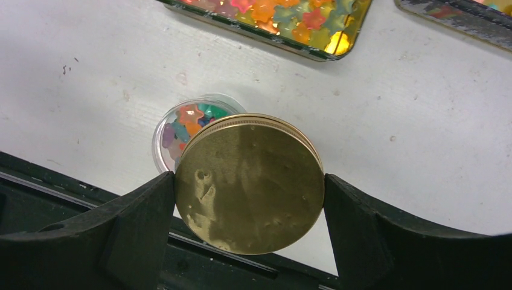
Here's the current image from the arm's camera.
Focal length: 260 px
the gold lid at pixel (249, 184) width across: 7.8 centimeters
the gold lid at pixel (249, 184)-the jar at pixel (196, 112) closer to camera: the gold lid
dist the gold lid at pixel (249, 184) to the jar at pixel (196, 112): 10.1 centimeters
